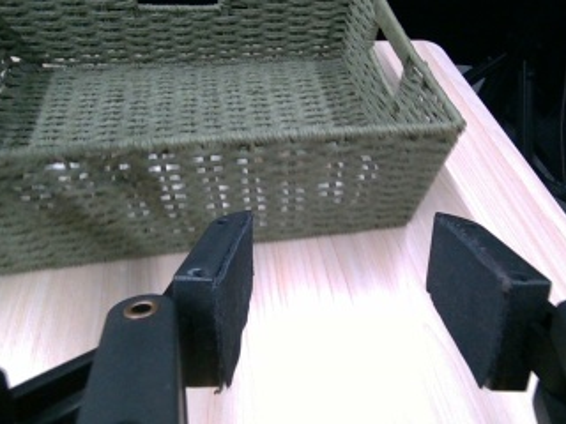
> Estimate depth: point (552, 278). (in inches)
The camera is 12.2 inches from point (552, 278).
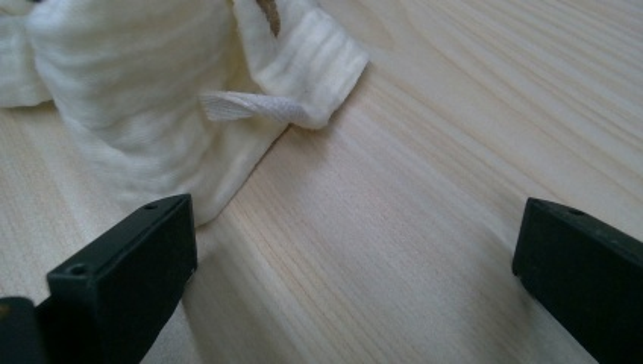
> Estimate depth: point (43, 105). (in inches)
The camera is 5.0 inches from point (43, 105).
